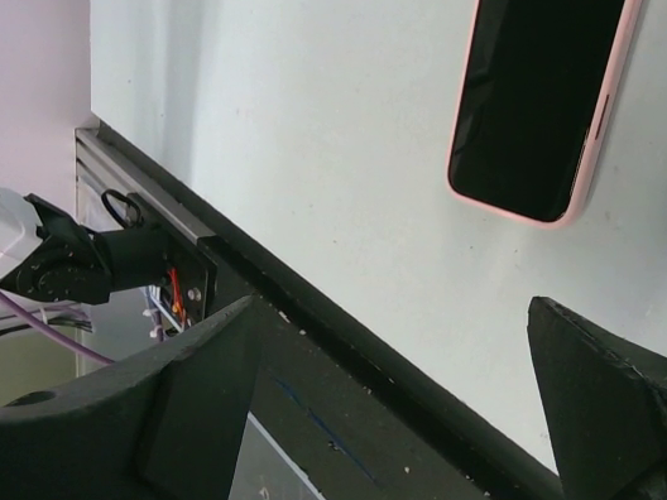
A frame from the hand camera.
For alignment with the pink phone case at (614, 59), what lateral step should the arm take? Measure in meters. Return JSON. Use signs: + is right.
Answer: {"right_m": 0.088}
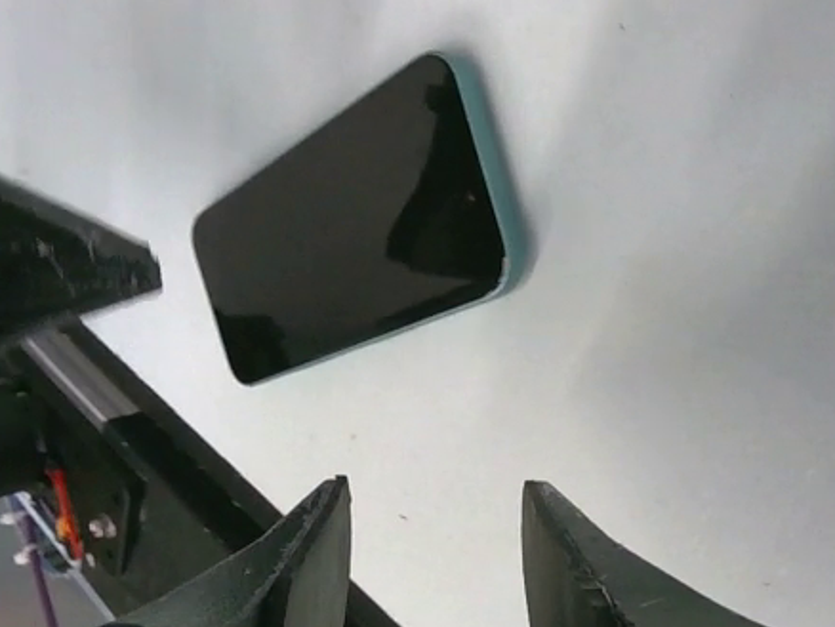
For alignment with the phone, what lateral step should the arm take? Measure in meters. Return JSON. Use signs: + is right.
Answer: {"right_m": -0.018}
